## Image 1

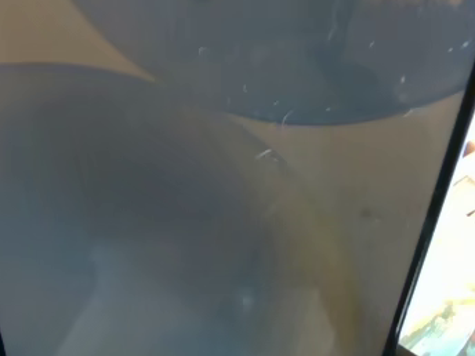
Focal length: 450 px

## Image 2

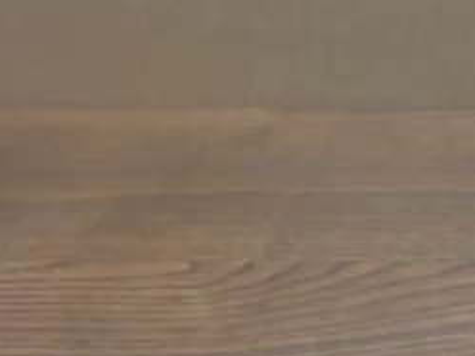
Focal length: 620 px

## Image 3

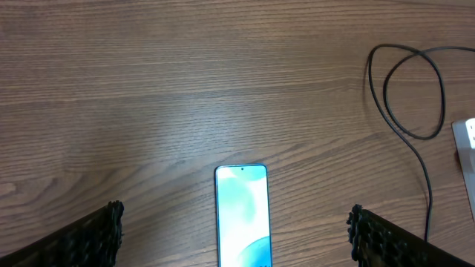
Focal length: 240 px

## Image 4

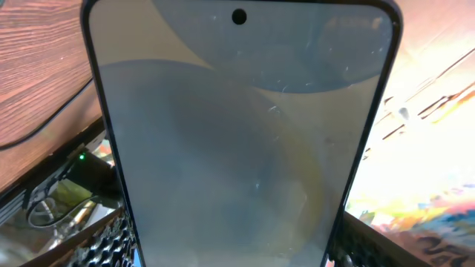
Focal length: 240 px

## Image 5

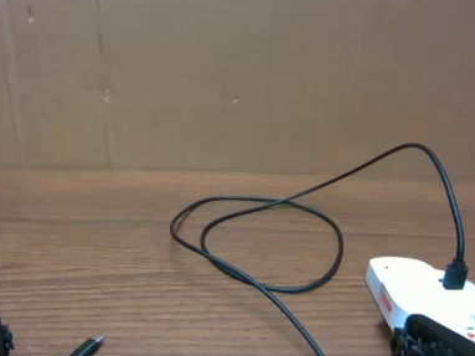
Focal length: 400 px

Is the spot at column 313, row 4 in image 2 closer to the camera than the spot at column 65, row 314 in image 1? No.
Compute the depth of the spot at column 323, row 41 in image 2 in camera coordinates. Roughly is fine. ~58 cm.
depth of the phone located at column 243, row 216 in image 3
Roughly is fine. ~33 cm.
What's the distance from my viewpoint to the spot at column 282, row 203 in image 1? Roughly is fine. ~7 cm.
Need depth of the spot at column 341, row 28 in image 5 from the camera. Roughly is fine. ~56 cm.
